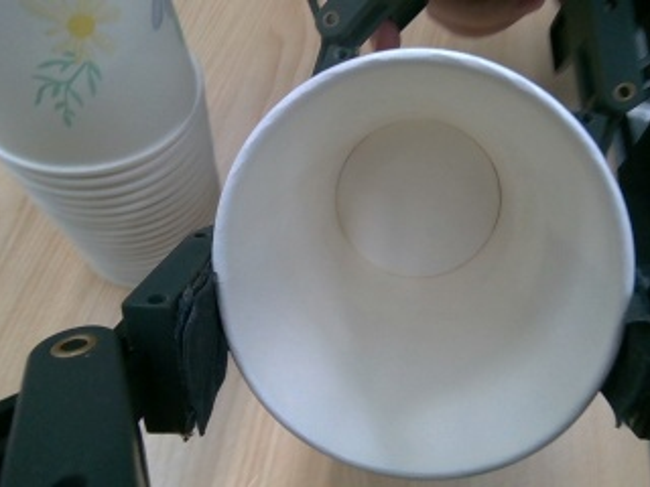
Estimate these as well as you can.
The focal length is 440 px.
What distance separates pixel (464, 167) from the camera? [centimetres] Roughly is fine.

13 centimetres.

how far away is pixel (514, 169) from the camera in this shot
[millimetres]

106 millimetres.

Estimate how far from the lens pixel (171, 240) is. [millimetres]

191 millimetres.

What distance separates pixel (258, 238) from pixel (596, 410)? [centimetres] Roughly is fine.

21 centimetres.

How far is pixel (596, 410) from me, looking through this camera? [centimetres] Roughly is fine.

21 centimetres.

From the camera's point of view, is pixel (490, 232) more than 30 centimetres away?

No.

